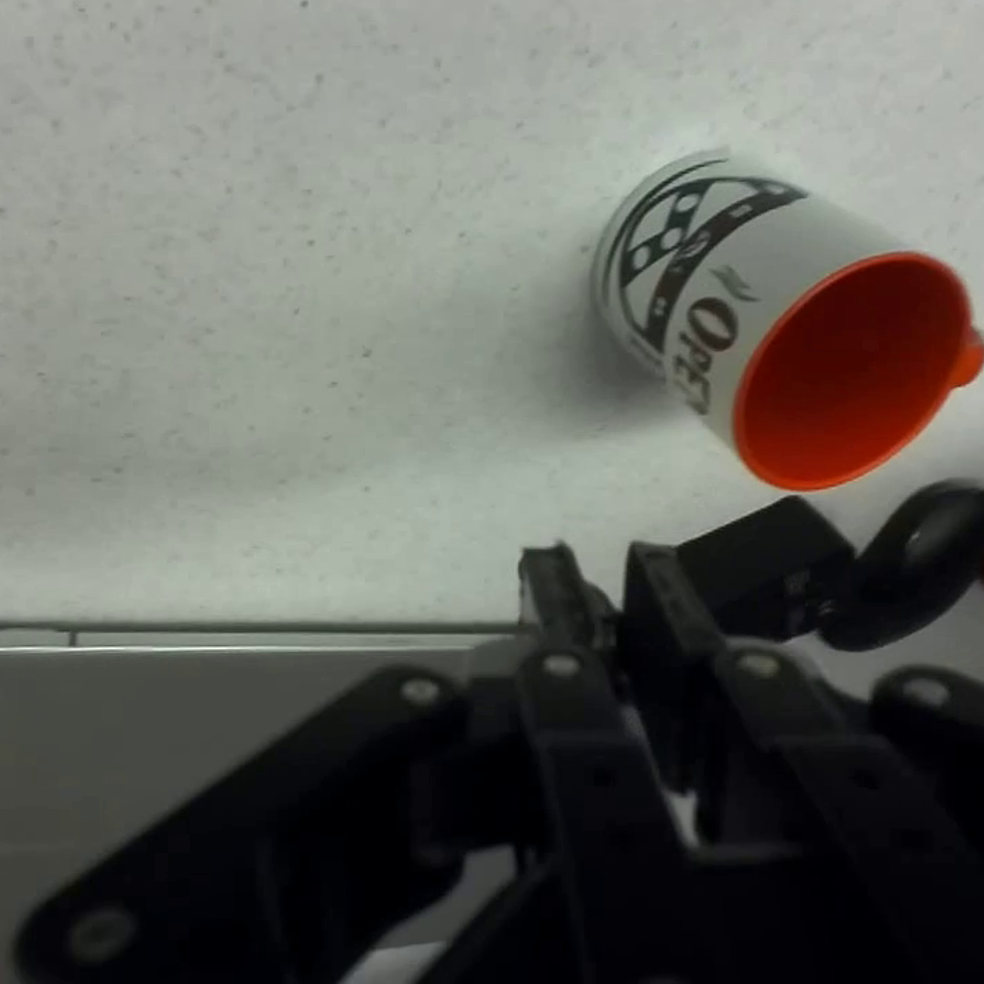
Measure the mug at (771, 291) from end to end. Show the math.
Physical span ≈ 12.4 cm
Edge pixels: (653, 175), (916, 434)
Apparent span = √((916 - 653)² + (434 - 175)²) = 369 px
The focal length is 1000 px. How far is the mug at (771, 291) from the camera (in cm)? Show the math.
Distance = focal length × physical span / apparent span = 1000 × 12.4 / 369 = 33.6 cm
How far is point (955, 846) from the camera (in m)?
0.09
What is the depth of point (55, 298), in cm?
31.0
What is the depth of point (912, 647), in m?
0.54
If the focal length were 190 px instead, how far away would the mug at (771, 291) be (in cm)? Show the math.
Distance = focal length × physical span / apparent span = 190 × 12.4 / 369 = 6.4 cm
